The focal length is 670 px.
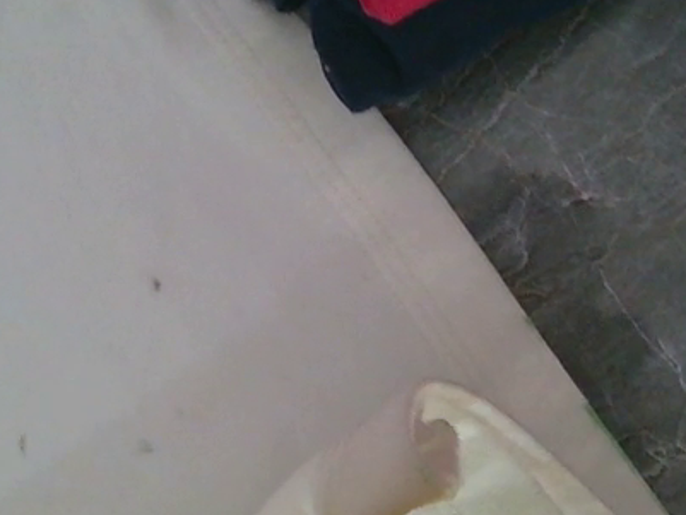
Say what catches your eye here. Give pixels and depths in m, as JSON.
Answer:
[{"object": "dark navy shirt", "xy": [389, 53], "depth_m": 0.110}]

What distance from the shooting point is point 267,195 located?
6.22 inches

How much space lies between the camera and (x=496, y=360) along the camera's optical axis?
0.478ft

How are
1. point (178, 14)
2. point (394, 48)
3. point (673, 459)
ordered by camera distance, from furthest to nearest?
1. point (178, 14)
2. point (673, 459)
3. point (394, 48)

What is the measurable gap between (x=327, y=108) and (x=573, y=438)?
0.091 meters

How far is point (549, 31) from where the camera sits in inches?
5.52

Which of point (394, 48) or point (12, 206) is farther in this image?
point (12, 206)

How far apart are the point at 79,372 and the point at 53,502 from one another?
0.125ft

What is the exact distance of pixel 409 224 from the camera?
0.149 meters

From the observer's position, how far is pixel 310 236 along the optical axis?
0.511 feet

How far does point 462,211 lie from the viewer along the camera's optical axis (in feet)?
0.482

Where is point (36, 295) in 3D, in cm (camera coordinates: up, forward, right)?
(-1.0, 17.7, -8.0)

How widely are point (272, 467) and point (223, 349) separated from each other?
31mm

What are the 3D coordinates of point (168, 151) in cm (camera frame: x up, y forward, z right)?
(2.5, 16.4, -4.2)

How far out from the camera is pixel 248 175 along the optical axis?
0.159m

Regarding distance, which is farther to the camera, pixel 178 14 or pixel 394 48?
pixel 178 14

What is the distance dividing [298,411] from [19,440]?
0.082 meters

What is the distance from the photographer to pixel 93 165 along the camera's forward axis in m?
0.170
